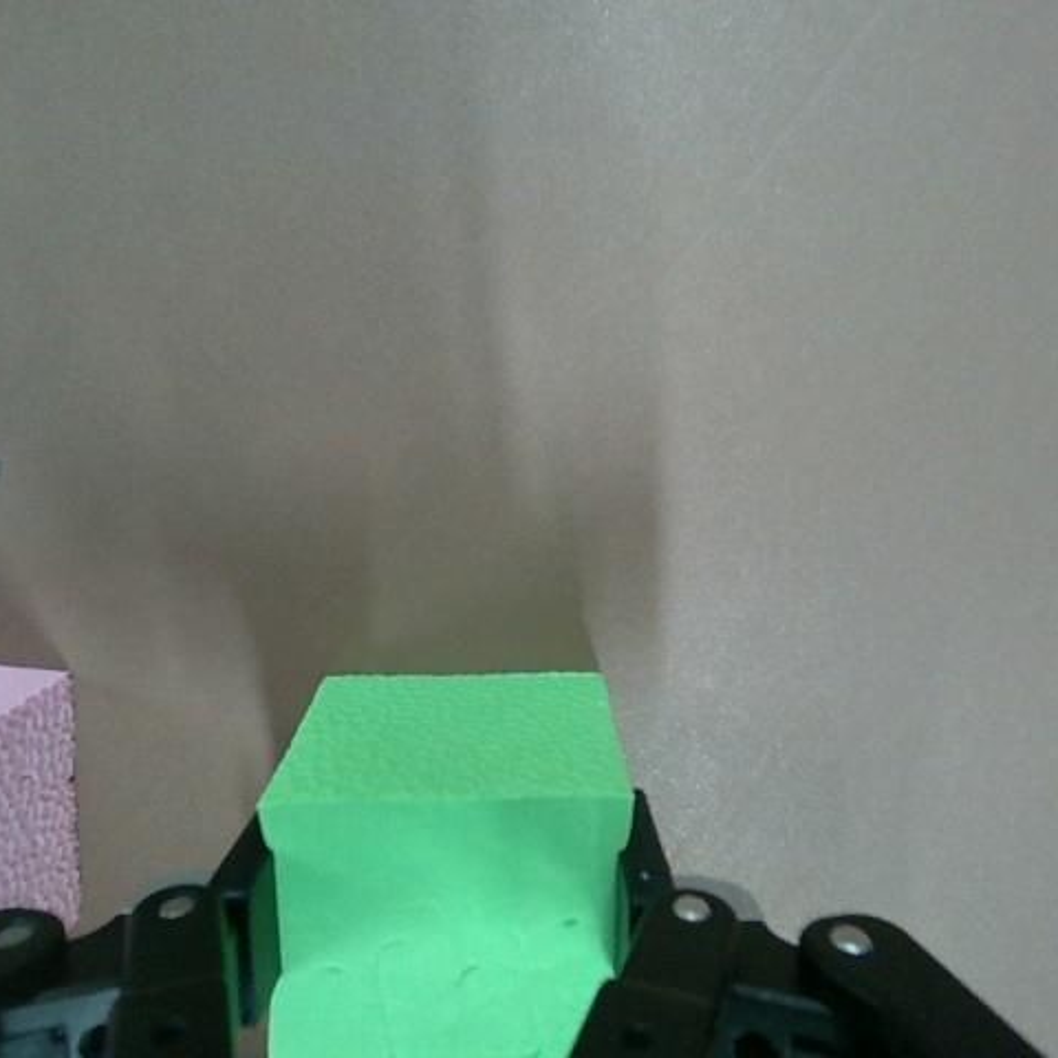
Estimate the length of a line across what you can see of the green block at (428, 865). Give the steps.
Real size ≈ 5.1 cm
Opposite edges: (276, 865), (616, 865)
Apparent size = 616 − 276 = 340 px
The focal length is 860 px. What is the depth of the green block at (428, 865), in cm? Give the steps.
Depth = focal length × real size / apparent size = 860 × 5.1 / 340 = 12.9 cm
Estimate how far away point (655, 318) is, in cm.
17.2
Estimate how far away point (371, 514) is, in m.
0.18
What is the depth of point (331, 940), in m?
0.13
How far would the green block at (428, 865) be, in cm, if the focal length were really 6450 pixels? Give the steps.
Depth = focal length × real size / apparent size = 6450 × 5.1 / 340 = 96.8 cm
